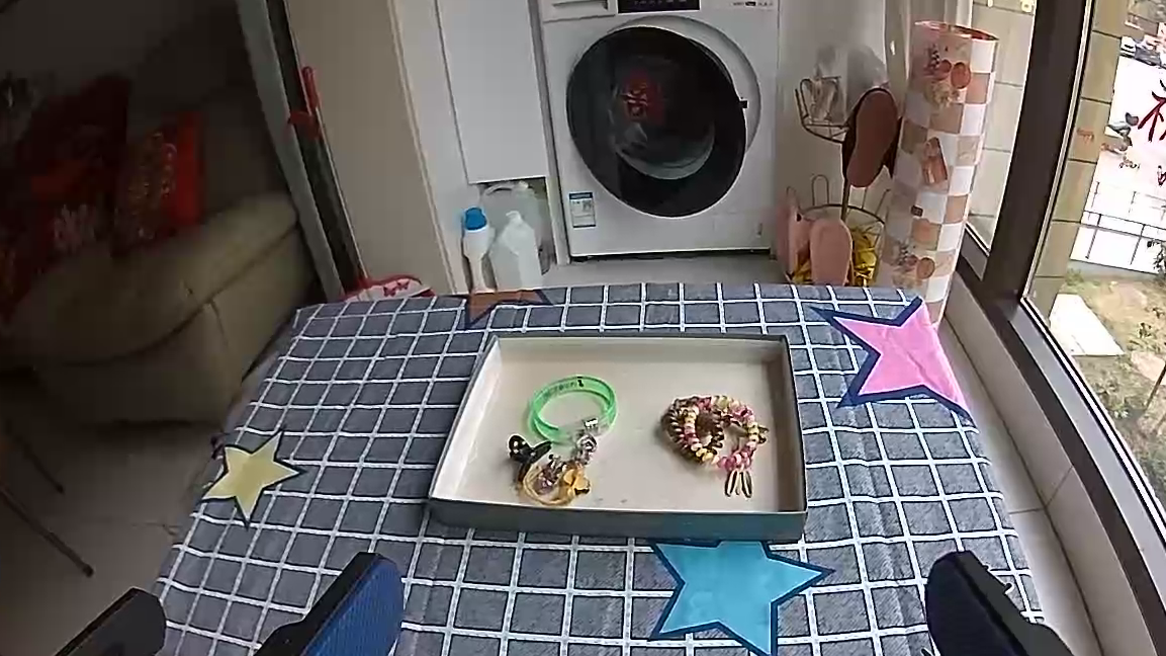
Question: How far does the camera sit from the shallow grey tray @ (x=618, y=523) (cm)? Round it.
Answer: roughly 45cm

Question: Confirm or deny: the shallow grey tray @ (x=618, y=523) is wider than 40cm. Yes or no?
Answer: no

